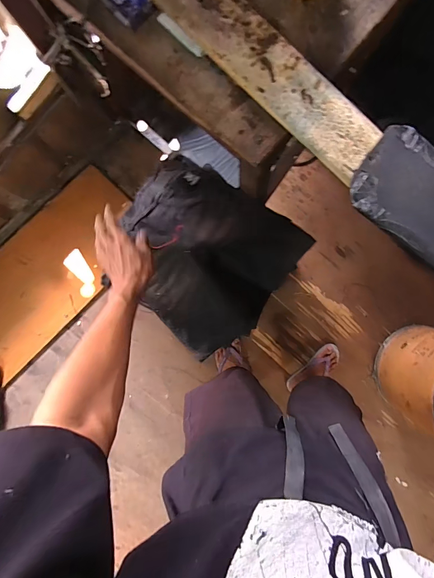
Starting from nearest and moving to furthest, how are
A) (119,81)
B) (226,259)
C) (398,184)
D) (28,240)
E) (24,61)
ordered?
(398,184) < (226,259) < (24,61) < (119,81) < (28,240)

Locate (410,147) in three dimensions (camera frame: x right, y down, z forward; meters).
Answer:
(0.316, -0.227, 0.521)

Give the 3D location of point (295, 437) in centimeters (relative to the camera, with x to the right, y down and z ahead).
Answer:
(11.5, 21.4, 46.6)

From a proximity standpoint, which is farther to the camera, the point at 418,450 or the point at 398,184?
the point at 418,450

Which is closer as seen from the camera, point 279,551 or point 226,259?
point 279,551

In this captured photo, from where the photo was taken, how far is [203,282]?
0.823 metres

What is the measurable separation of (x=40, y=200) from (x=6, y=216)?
13.0 cm

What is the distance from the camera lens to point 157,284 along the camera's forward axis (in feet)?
2.756

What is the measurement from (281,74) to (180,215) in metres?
0.356

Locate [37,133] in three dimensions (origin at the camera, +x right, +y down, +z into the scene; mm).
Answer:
(-609, -535, 1303)

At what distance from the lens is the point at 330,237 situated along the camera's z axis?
1442 mm

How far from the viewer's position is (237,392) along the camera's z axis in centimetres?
75.3

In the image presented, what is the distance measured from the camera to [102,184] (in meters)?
1.451

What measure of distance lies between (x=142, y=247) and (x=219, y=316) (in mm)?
315

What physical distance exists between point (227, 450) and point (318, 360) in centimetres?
98.3

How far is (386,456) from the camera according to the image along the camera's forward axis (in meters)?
1.425

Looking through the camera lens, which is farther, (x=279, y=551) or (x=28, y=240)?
(x=28, y=240)

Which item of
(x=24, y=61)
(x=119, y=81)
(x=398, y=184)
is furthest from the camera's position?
(x=119, y=81)

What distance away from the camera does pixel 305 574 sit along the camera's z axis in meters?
0.281

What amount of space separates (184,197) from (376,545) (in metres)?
0.713

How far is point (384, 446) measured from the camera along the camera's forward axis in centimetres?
142.0

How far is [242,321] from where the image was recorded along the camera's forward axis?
92.2 cm

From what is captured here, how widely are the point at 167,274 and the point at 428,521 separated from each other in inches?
67.63
